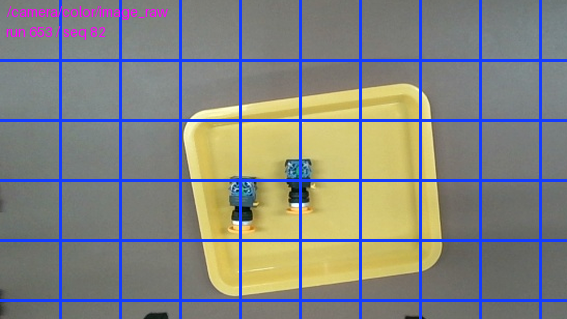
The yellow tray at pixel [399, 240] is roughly 33.7 cm across.
